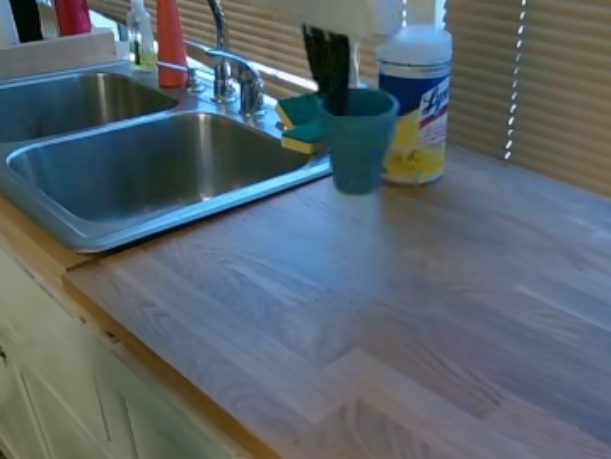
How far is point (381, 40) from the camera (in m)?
0.60
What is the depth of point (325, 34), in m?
0.67
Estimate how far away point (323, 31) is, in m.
0.67
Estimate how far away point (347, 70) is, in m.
0.69
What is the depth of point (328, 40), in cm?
66.5
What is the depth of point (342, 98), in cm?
70.4
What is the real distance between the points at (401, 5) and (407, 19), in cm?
1.3
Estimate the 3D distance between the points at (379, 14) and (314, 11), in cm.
9.7
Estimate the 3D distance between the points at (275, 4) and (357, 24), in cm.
12.9
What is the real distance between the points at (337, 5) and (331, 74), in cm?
7.9
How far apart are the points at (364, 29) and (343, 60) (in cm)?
7.2
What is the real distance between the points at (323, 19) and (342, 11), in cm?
3.2
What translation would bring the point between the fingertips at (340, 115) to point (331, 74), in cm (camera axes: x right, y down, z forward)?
-0.8, -3.2, -4.1
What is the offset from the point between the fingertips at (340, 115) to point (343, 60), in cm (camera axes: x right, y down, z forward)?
0.5, -4.2, -5.1
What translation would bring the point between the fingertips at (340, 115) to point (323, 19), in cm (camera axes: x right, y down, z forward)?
-1.4, -7.2, -8.2
